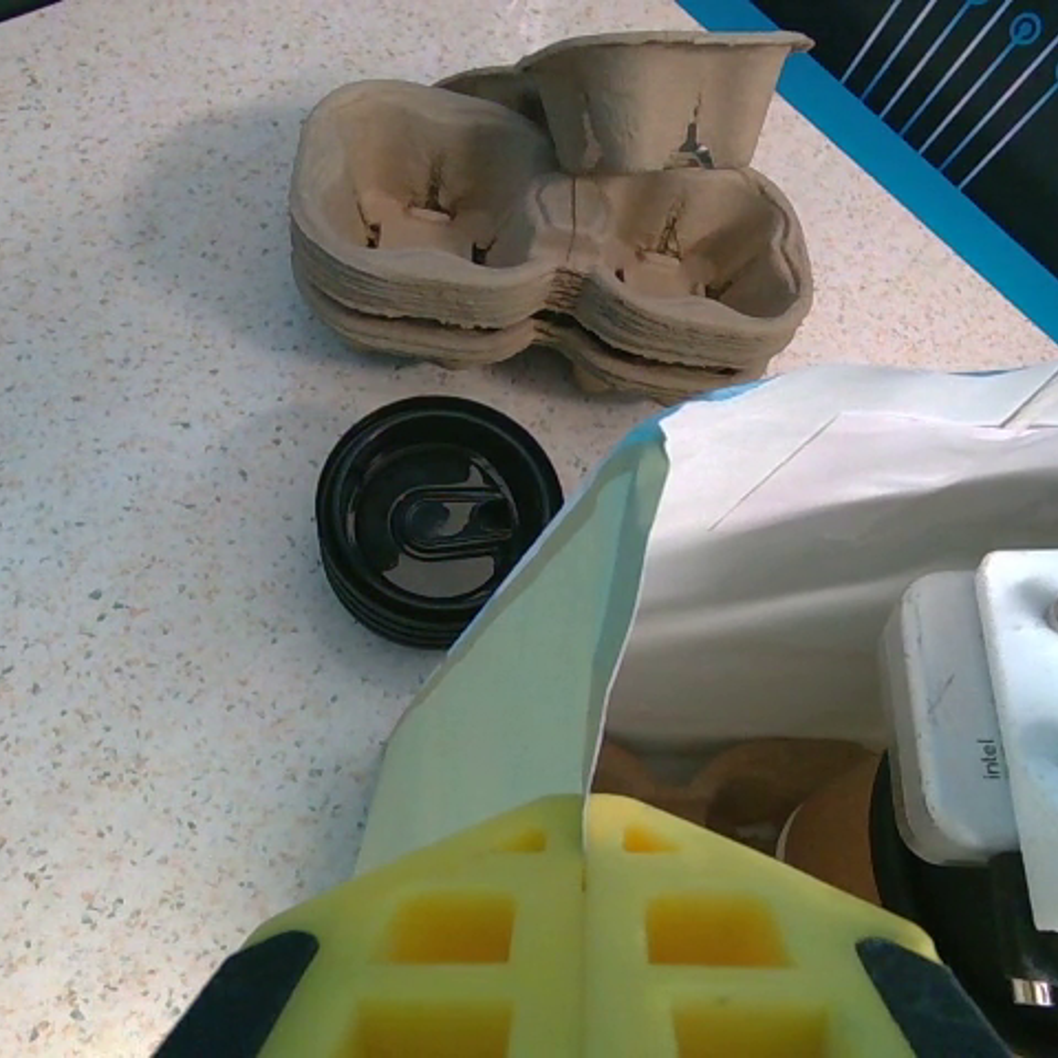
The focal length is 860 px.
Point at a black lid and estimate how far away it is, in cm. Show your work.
Pixel: (437, 490)
Edge pixels: (346, 605), (499, 413)
Span in pixels = sqrt((499 - 346)^2 + (605 - 413)^2) = 246 px
True span: about 9.2 cm
Distance = focal length * true span / span in pixels = 860 * 9.2 / 246 = 32.2 cm
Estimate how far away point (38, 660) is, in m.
0.304
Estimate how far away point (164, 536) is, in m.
0.334
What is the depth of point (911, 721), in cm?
12.4
